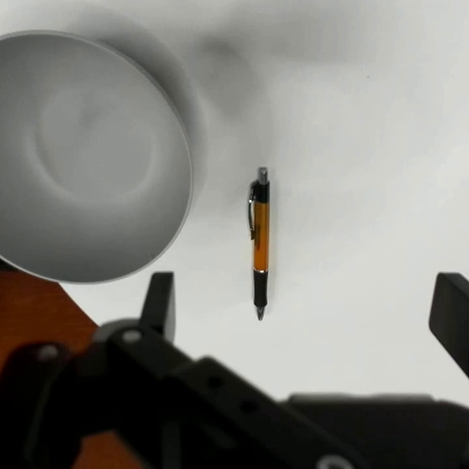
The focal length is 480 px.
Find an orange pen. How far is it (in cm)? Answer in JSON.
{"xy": [260, 238], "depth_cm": 38.4}
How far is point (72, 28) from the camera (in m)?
0.324
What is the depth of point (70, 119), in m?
0.349
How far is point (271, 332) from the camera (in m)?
0.443
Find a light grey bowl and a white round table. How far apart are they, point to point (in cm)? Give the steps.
Light grey bowl: at (71, 157), depth ≈ 36.4 cm
White round table: at (390, 163), depth ≈ 35.7 cm
Gap across the image ≈ 24.0 cm
Depth gap = 36.4 - 35.7 = 0.7 cm
Total distance = sqrt(gap across the image^2 + depth gap^2) = sqrt(24.0^2 + 0.7^2) = 24.0 cm
